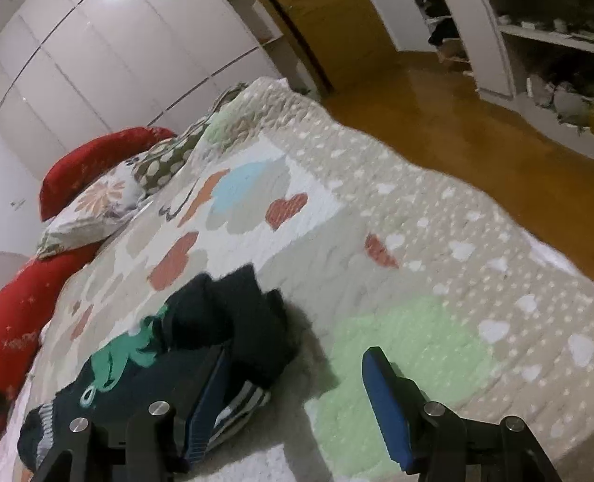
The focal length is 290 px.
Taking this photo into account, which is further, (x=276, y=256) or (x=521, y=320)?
(x=276, y=256)

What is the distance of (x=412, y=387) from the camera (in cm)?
7.9

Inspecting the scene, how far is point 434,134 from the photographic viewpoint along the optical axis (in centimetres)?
121.3

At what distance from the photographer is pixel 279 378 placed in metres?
0.15

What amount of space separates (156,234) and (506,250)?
1.582 feet

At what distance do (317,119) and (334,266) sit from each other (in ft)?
0.94

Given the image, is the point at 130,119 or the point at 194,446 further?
the point at 130,119

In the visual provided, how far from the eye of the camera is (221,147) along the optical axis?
532 millimetres

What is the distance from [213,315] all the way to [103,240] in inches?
33.69

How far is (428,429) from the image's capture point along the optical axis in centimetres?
6.1

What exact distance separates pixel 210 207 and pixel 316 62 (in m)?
2.60

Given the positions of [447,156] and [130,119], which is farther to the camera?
[130,119]

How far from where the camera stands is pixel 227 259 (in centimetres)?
26.4

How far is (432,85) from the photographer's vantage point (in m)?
1.65

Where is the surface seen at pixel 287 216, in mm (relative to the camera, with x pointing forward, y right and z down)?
(260, -8, -22)

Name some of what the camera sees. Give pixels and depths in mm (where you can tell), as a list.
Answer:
- pants (187, 357)
- bed quilt (440, 282): 144 mm

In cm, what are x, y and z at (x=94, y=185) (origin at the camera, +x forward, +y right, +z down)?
(78.3, -67.3, -20.7)

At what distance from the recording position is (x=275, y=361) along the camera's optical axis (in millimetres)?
129
